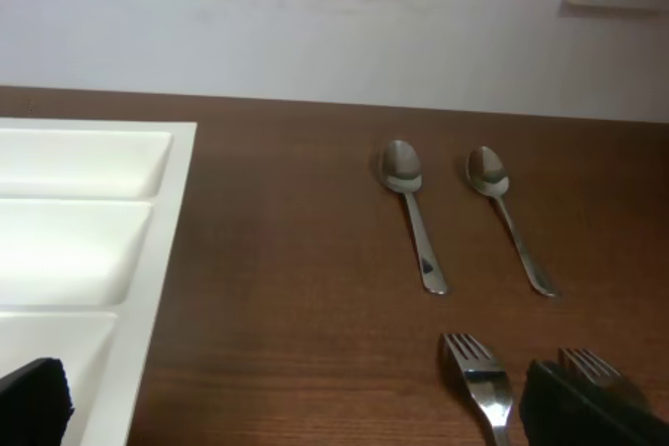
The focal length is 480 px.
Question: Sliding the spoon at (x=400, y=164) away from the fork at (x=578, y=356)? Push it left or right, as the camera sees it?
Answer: left

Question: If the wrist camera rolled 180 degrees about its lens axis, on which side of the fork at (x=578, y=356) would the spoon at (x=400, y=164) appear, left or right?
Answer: right

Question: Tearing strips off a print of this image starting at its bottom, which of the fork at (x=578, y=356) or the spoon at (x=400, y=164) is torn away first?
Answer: the fork

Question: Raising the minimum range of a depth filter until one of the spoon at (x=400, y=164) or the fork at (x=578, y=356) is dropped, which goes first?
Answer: the fork

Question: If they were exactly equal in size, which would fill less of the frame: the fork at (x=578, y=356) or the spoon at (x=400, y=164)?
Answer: the spoon

